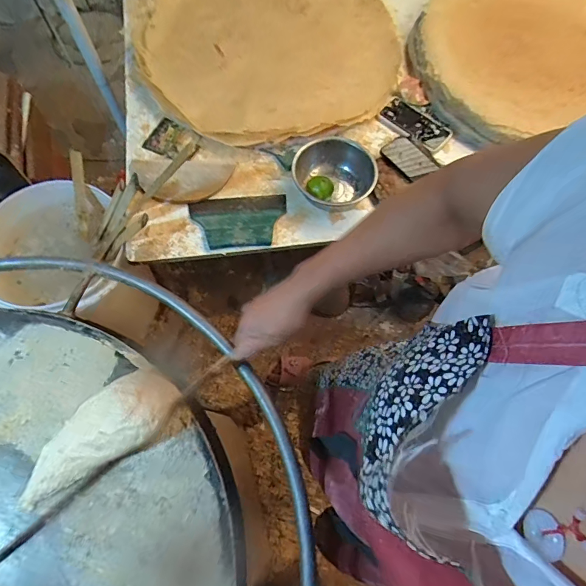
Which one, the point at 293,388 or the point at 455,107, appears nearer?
the point at 455,107

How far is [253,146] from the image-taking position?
87.9cm

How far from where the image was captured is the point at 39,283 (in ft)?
2.76

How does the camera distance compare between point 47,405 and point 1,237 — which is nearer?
point 47,405

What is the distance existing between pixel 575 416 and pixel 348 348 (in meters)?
1.22

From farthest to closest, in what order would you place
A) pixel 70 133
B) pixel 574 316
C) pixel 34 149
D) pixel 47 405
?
pixel 70 133 → pixel 34 149 → pixel 47 405 → pixel 574 316

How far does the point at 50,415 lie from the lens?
1.618 feet

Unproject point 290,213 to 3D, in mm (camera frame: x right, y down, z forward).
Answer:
(-6, -164, 835)

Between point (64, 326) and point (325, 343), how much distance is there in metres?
0.97

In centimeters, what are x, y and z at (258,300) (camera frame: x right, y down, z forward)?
(-4.5, 1.0, 52.7)

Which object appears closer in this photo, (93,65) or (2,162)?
(2,162)

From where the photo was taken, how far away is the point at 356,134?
3.007 ft

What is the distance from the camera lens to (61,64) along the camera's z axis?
1971 millimetres

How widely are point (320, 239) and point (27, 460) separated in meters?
0.58

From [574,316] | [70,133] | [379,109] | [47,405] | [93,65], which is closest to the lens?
[574,316]

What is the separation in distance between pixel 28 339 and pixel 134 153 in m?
0.50

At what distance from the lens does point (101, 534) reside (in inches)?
17.77

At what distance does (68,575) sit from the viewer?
435 millimetres

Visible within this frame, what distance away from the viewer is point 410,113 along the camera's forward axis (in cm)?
94.0

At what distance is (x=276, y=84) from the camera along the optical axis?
100.1cm

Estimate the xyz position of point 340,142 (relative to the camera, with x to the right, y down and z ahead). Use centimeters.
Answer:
(9.7, -31.0, 83.8)

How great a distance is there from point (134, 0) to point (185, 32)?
0.18m

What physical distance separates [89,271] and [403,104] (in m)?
0.77
